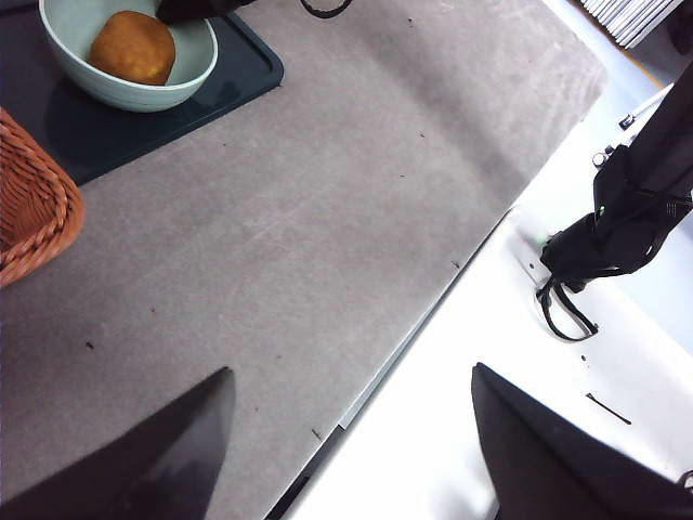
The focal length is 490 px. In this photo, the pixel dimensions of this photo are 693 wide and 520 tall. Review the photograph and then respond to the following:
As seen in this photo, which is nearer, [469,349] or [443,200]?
[469,349]

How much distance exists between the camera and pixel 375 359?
1.291ft

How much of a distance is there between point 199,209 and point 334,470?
0.218m

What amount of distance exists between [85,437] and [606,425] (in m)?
0.442

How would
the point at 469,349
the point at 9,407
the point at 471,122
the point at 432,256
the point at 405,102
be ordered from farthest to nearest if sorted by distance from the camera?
the point at 471,122 > the point at 405,102 > the point at 432,256 > the point at 469,349 > the point at 9,407

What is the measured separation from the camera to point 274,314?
14.68 inches

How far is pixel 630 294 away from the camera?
58.7 cm

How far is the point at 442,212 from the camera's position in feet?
1.665

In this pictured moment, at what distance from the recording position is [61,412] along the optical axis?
286mm

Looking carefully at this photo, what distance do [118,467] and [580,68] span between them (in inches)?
35.99

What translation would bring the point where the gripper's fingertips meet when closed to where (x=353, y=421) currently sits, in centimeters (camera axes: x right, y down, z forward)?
(-0.2, 9.0, 24.1)

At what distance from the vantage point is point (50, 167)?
11.19 inches

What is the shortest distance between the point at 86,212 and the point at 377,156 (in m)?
0.273

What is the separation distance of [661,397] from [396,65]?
47.3 cm

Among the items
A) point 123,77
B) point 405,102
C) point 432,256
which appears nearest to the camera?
point 123,77

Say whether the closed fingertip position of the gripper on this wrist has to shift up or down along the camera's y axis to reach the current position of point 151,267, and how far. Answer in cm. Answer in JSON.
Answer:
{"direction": "up", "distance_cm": 2.5}

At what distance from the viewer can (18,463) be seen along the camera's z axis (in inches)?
10.48

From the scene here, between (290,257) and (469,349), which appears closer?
(290,257)

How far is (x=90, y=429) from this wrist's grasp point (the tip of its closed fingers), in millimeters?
237

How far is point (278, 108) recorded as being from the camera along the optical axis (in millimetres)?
472

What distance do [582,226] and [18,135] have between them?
0.476m

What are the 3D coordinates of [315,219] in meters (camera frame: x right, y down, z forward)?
(-0.034, -0.036, 0.431)

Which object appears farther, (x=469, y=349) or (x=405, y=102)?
(x=405, y=102)

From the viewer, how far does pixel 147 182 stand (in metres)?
0.376

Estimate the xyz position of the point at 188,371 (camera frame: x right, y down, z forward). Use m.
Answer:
(-0.110, 0.073, 0.327)

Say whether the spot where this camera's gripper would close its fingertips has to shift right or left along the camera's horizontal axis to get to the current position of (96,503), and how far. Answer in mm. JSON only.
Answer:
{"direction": "left", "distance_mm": 37}

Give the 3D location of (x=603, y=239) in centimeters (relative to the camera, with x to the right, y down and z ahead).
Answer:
(23.1, -1.9, 45.9)
